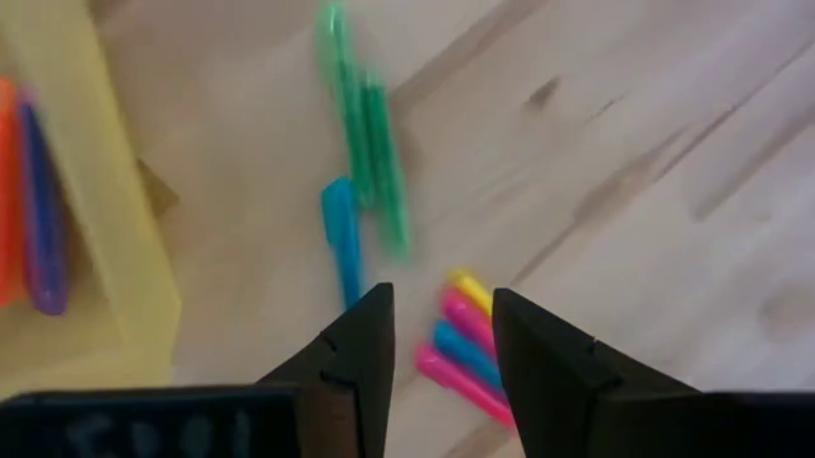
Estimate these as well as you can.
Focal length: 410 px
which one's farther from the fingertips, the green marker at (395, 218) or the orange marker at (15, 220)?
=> orange marker
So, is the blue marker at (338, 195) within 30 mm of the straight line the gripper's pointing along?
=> No
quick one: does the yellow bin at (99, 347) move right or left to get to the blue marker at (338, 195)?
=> right
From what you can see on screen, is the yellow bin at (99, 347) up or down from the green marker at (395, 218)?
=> down
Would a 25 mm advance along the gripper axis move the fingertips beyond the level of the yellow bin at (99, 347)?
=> No
